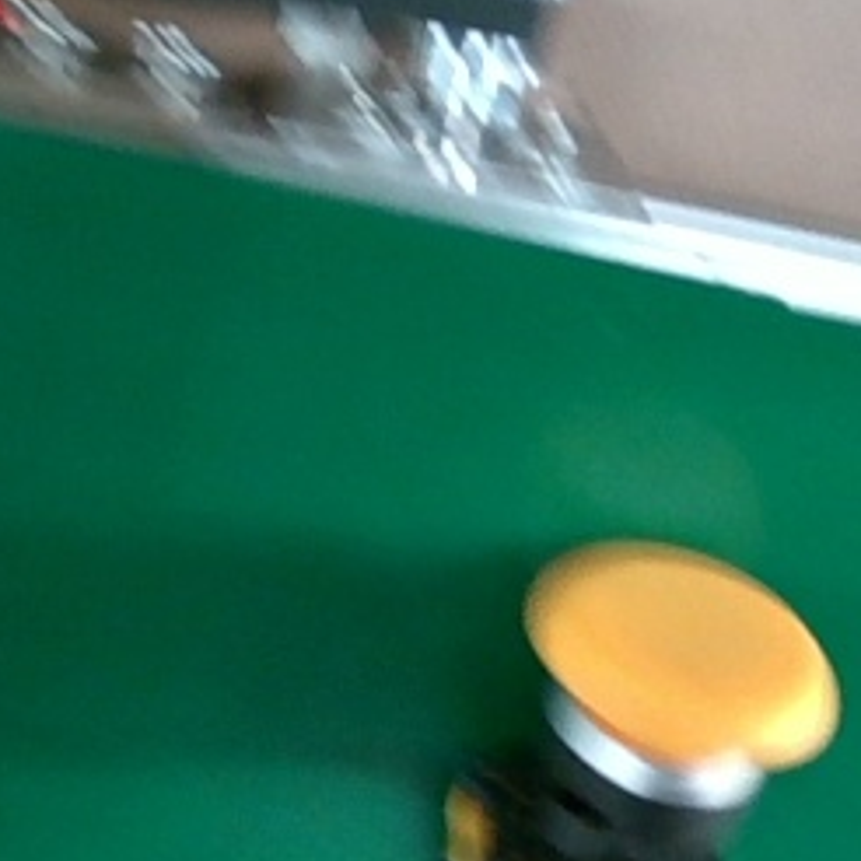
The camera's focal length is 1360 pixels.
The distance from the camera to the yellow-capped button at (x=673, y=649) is 7.2 inches.
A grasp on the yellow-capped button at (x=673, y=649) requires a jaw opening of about 1.6 inches.
